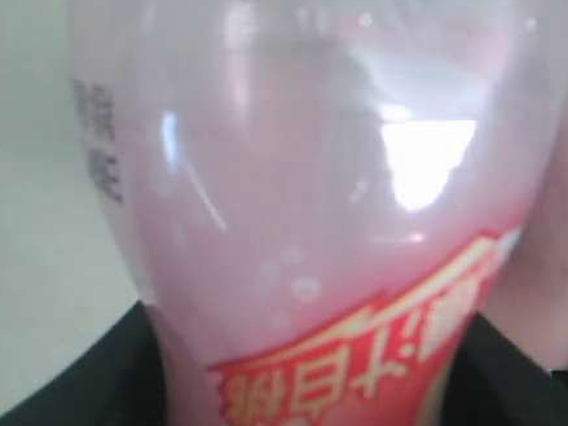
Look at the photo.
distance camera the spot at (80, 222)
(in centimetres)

33.0 cm

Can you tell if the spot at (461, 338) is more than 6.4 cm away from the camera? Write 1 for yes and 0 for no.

1

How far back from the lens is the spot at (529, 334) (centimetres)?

22.2 cm

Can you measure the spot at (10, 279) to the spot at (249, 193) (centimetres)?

16.7 cm

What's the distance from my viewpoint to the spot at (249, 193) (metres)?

0.233 m

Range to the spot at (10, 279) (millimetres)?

335 mm

